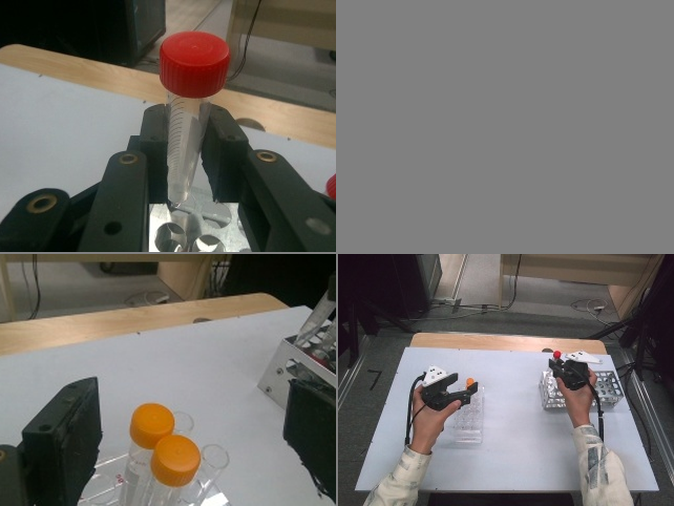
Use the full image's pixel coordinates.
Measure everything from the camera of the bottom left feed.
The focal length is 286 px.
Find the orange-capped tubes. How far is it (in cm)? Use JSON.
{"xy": [162, 463], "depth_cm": 11.8}
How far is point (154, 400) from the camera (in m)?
0.316
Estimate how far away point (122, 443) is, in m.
0.267
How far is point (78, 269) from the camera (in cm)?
218.1
